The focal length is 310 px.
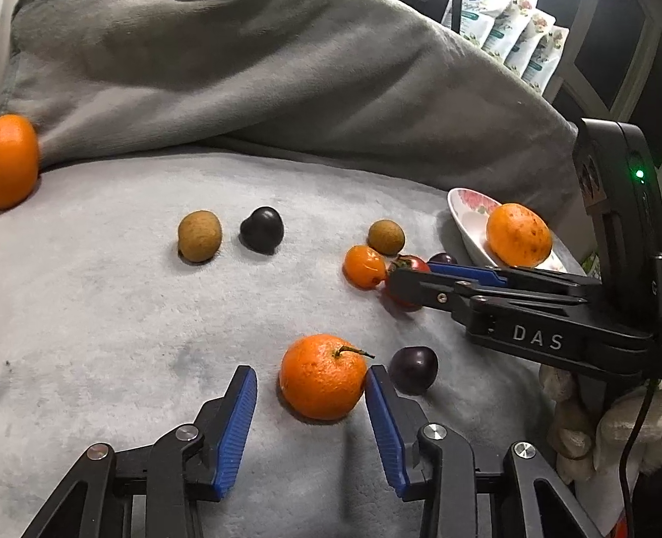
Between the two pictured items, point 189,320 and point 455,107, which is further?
point 455,107

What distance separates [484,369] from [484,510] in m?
0.092

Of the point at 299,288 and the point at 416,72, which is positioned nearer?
the point at 299,288

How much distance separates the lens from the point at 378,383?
0.341 feet

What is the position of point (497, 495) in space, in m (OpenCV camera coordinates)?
(0.048, 0.060, 0.059)

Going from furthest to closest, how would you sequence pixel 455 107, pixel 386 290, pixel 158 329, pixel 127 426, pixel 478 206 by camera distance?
pixel 478 206 > pixel 455 107 > pixel 386 290 > pixel 158 329 > pixel 127 426

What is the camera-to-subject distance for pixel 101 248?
147 mm

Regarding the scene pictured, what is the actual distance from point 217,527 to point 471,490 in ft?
0.287

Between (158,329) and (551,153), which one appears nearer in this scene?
(158,329)

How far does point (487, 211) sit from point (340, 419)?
307mm

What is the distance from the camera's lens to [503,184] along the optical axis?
400 mm

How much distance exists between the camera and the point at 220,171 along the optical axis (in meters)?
0.237

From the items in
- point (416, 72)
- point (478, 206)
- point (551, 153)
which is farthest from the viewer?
point (551, 153)

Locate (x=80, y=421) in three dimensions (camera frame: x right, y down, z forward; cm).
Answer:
(-10.0, 5.9, 8.2)

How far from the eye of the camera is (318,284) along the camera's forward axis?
0.184 metres

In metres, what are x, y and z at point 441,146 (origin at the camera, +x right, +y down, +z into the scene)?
(0.132, -0.145, 0.330)

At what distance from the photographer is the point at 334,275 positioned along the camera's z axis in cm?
19.4

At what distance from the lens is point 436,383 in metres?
0.157

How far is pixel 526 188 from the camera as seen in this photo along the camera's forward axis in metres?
0.413

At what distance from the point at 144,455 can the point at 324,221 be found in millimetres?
197

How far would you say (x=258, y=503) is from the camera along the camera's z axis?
8.8 cm

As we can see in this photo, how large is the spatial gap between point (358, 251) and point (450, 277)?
0.062 meters

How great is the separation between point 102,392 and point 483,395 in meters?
0.200
